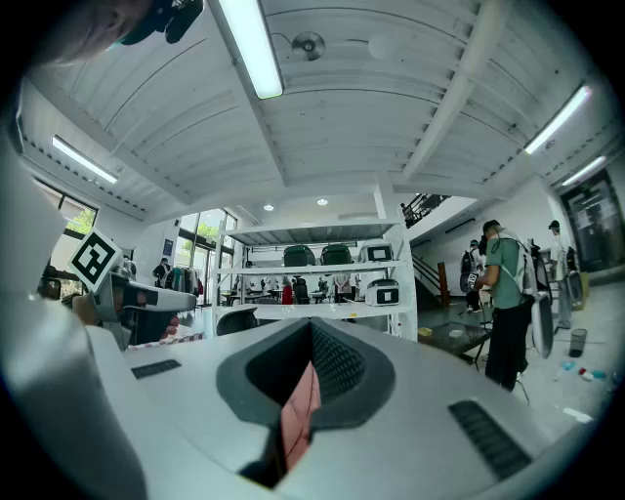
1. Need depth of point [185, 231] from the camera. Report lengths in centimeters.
400.8
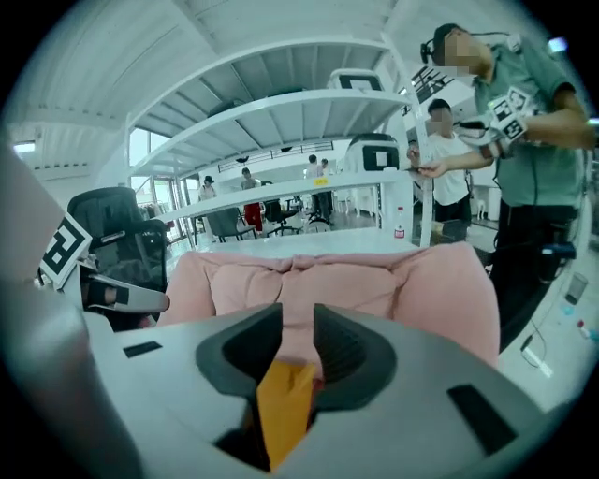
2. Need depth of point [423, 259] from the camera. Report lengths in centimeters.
16.7
